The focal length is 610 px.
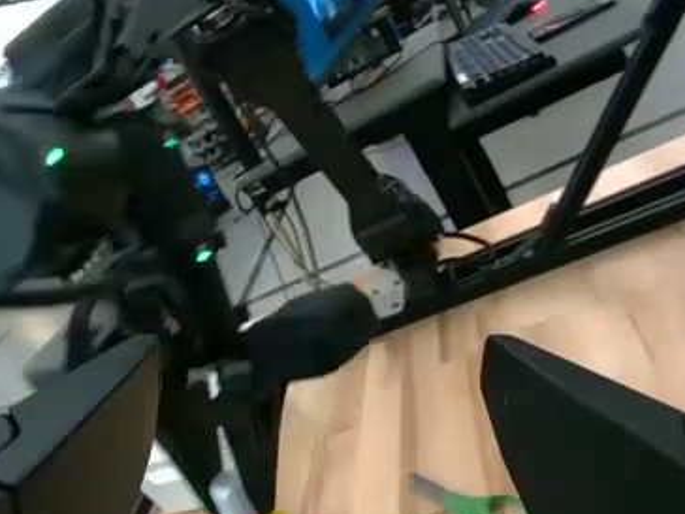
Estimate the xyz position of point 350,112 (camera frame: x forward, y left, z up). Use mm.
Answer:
(1247, -14, 295)

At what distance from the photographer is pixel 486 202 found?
1.229 m

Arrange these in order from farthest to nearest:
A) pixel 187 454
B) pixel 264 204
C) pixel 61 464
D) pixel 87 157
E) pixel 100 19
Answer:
pixel 264 204
pixel 187 454
pixel 100 19
pixel 87 157
pixel 61 464

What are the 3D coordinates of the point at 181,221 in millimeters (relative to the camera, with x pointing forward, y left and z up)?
(293, 79, 18)

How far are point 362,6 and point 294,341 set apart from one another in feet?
3.992

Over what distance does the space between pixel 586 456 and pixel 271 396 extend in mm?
238

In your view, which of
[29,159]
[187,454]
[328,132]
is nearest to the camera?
[29,159]

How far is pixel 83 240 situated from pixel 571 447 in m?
0.212

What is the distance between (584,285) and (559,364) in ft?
1.945

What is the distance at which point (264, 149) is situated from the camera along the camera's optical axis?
1.292 m

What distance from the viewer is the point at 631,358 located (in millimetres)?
537

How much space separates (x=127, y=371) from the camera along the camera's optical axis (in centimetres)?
8.5

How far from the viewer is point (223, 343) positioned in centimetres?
29.7

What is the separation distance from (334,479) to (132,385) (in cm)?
53.6

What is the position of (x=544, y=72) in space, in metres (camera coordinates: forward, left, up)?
(1.085, -0.342, 0.316)

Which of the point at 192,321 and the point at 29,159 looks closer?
the point at 29,159

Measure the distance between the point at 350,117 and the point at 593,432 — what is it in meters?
1.161

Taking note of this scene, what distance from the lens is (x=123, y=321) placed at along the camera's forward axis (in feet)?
0.855

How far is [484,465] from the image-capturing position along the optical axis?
1.688 ft

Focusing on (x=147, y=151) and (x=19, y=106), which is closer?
(x=19, y=106)

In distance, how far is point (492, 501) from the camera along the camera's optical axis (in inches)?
18.66

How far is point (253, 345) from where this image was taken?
0.274 m

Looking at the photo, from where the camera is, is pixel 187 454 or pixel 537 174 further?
pixel 537 174
